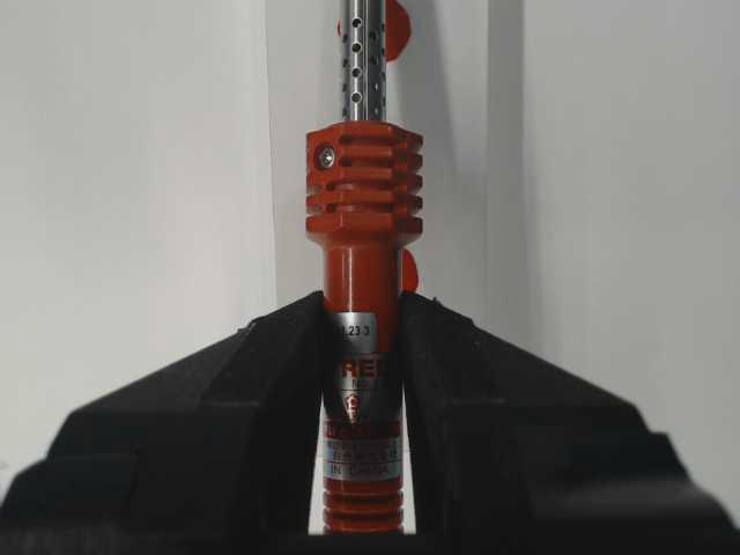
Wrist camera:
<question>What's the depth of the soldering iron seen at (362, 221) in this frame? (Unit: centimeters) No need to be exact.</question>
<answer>15</answer>
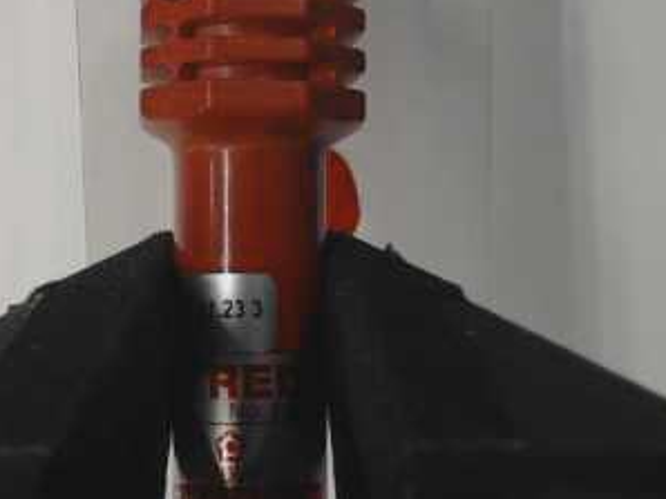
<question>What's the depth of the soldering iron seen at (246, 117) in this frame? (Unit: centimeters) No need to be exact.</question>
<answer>15</answer>
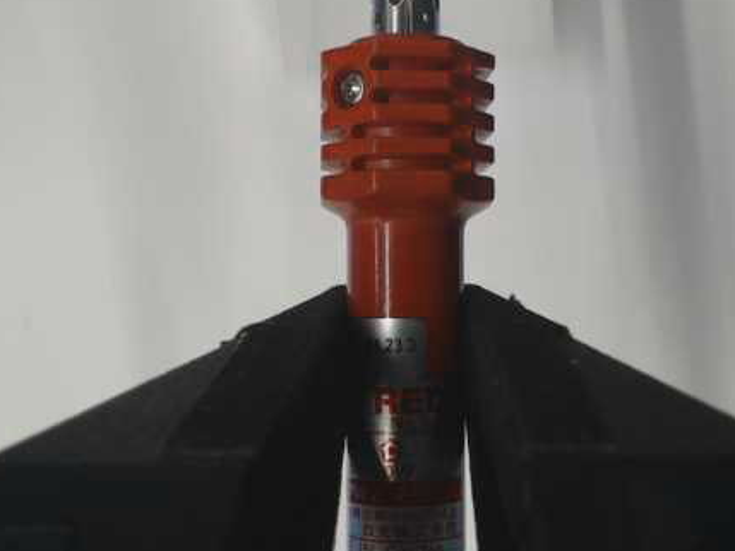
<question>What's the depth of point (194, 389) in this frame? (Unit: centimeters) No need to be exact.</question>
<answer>10</answer>
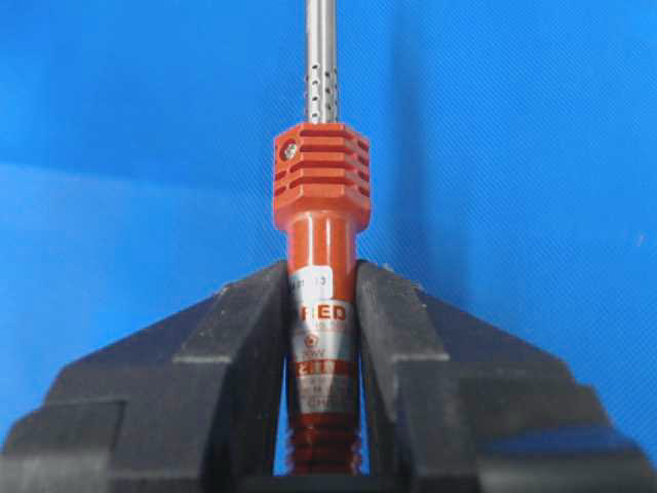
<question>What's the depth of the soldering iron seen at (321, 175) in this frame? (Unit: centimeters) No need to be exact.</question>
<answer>15</answer>
